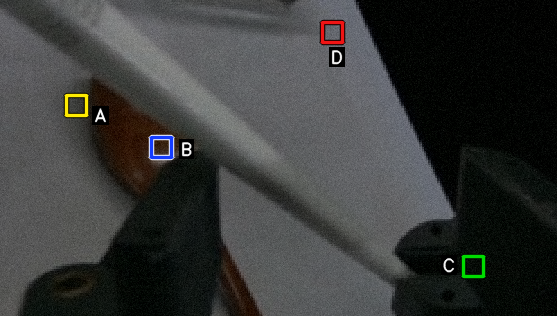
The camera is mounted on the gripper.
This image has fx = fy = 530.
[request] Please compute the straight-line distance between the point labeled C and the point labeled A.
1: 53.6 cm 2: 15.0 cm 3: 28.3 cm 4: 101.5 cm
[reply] 2
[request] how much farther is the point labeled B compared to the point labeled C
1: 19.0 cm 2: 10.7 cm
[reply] 2
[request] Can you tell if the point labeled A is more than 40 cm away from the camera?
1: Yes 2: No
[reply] 2
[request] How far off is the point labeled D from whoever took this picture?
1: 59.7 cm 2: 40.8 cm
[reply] 2
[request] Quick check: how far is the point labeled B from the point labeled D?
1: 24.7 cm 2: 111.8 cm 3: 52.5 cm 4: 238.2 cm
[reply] 1
